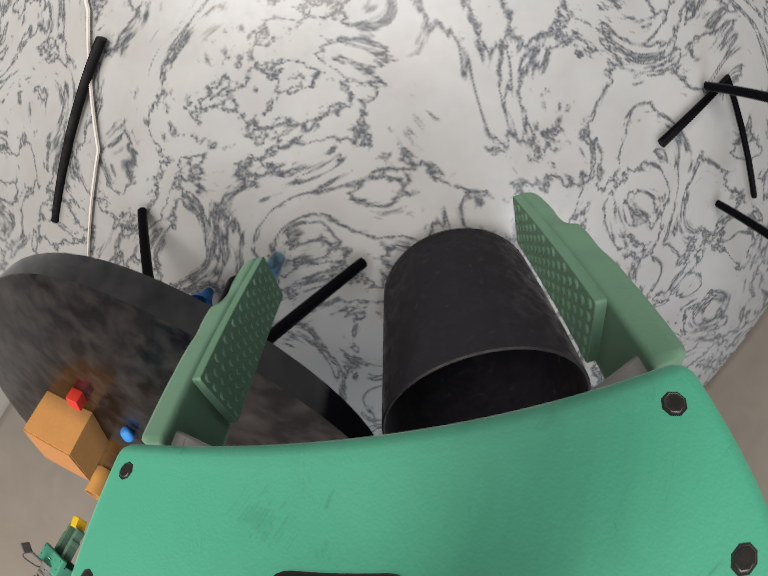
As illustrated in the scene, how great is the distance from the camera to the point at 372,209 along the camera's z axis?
3.592ft

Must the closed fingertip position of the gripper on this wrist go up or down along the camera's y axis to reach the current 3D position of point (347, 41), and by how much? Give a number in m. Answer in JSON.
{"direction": "up", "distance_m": 0.646}

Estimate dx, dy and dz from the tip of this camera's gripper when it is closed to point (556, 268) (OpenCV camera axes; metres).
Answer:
(0.048, 0.011, -0.049)

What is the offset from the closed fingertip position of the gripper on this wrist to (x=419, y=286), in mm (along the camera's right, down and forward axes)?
(92, 12, 808)

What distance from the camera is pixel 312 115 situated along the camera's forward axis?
0.93m

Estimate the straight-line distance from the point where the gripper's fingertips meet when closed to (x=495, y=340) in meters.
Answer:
0.60

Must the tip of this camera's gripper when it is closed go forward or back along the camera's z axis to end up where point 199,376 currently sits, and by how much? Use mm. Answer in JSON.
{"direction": "back", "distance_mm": 54}

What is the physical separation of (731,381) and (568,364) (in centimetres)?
186.4

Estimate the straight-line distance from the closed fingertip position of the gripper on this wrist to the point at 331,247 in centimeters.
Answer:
104.9

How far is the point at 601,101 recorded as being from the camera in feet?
2.82

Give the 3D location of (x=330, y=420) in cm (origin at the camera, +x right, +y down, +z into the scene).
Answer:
(-7.7, 19.0, 48.9)

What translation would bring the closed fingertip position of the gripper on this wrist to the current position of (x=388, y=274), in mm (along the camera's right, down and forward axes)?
(13, -30, 1073)

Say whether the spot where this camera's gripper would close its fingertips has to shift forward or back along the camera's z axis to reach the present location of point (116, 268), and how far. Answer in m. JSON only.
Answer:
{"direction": "forward", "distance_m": 0.253}

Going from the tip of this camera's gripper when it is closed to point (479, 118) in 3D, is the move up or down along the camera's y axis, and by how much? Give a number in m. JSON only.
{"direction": "up", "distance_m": 0.468}

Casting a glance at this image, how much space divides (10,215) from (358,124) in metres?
1.75

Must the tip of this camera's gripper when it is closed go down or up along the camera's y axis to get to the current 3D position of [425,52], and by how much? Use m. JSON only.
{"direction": "up", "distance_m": 0.619}

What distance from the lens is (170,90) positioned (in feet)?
2.79

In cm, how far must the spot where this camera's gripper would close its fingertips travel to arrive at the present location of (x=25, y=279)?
57.8

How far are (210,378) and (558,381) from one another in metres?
1.08

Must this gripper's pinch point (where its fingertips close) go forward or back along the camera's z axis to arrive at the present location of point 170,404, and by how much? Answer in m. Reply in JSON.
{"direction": "back", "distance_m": 0.063}
